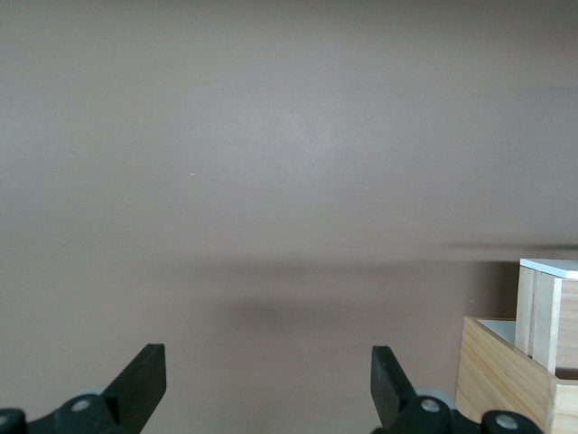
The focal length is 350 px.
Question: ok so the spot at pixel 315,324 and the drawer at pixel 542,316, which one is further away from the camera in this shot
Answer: The spot at pixel 315,324

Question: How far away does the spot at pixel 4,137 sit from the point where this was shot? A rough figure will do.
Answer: 545 mm

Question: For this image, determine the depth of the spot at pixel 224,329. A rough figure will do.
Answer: 579 mm

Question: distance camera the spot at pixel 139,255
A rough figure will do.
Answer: 566 mm

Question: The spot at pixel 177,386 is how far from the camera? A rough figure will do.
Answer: 590 mm

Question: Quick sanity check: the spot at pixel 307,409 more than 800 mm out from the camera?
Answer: No

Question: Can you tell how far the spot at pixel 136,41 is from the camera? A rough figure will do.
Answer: 528 mm

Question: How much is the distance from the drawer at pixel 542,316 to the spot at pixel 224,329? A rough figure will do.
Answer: 450 mm

